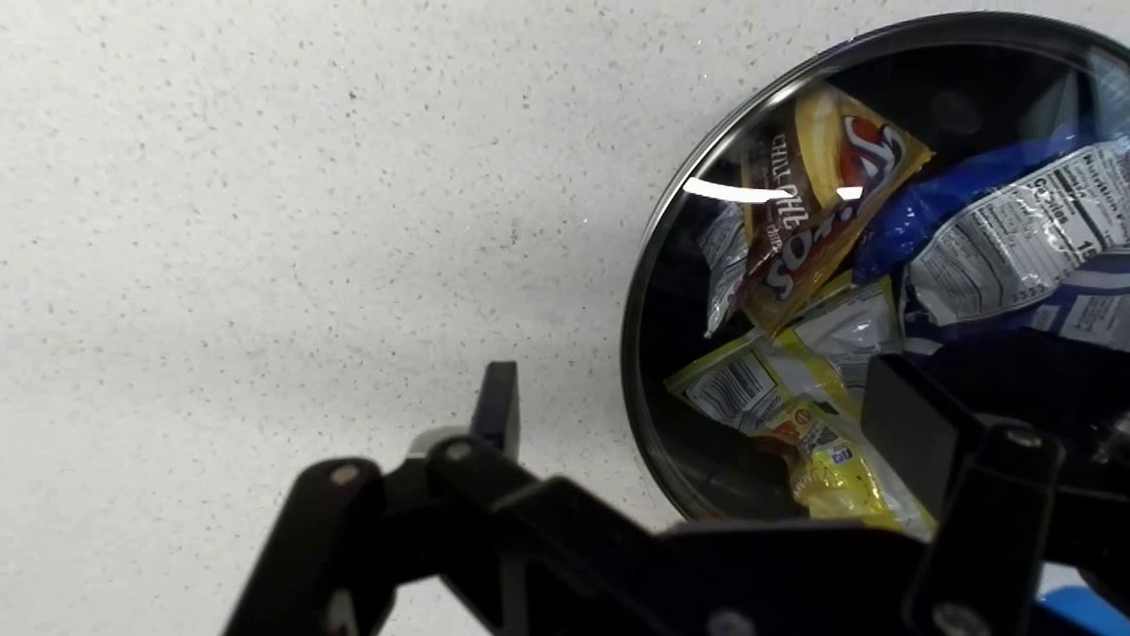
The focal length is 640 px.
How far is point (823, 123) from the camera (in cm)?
29.3
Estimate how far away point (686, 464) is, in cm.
36.0
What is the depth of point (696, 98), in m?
0.319
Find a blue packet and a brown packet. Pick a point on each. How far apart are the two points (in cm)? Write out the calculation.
Blue packet: at (923, 204), depth ≈ 30.8 cm
Brown packet: at (837, 155), depth ≈ 29.7 cm
Difference across the image ≈ 5.0 cm
Depth difference = 30.8 - 29.7 = 1.1 cm
Distance = √(difference across the image² + depth difference²) = √(5.0² + 1.1²) = 5.1 cm
